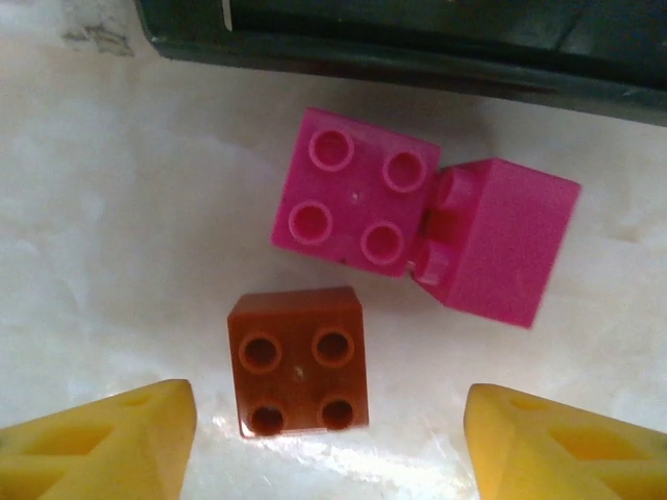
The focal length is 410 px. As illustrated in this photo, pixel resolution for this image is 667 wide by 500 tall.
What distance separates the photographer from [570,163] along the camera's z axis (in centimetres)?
11.2

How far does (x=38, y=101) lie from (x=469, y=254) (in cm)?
11.2

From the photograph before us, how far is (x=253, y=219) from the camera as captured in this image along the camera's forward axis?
0.110 m

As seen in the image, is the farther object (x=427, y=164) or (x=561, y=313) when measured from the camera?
(x=561, y=313)

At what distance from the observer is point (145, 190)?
10.8 cm

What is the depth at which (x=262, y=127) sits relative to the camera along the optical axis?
0.350 ft

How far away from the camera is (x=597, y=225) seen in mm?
115

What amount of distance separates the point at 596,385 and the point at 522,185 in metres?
0.080

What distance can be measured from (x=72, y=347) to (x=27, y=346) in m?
0.012

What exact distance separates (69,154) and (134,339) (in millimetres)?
52

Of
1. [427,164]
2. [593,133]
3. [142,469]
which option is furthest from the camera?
[593,133]

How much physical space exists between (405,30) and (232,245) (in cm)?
6.7

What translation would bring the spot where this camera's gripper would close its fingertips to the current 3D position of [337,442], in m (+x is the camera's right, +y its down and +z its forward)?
(0.002, 0.022, 0.027)

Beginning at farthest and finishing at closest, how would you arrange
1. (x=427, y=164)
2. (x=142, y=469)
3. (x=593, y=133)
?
1. (x=593, y=133)
2. (x=427, y=164)
3. (x=142, y=469)

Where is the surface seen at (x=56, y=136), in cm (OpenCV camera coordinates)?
(-7.0, -3.0, 10.5)

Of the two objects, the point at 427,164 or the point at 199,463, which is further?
the point at 199,463

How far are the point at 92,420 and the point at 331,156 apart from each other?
0.068 metres

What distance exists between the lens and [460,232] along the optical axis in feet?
0.277

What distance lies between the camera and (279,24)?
7.1 cm

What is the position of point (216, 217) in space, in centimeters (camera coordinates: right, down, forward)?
(-2.9, -1.0, 11.0)

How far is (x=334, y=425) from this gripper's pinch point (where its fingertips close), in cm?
0.6

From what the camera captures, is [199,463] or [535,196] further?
[199,463]

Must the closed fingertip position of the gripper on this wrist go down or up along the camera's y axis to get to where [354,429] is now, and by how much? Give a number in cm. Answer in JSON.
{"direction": "down", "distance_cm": 1.8}

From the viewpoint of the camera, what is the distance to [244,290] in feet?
0.370

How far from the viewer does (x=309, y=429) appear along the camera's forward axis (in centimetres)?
9.6

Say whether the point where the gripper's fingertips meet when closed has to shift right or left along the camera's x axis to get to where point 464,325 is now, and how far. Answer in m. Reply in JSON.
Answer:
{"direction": "right", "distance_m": 0.039}

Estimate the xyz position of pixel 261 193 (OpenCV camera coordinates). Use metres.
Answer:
(-0.017, -0.016, 0.109)
